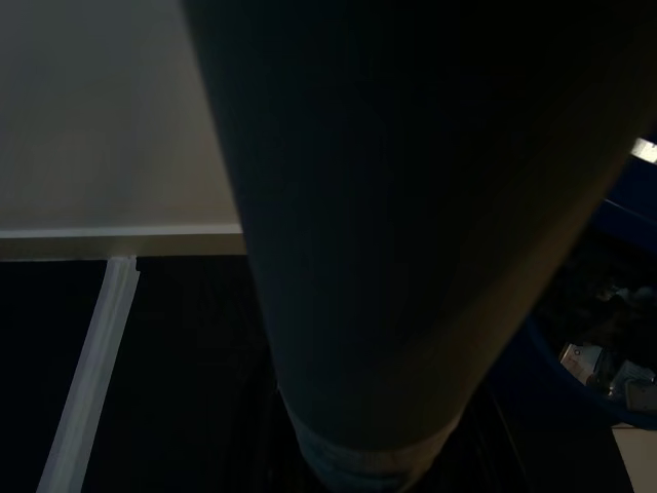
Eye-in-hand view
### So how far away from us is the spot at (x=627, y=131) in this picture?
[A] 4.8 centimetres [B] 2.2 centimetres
A

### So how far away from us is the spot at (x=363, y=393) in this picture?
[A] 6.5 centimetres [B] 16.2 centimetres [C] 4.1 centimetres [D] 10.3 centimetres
A

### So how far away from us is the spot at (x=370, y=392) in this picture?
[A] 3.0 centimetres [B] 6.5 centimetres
B

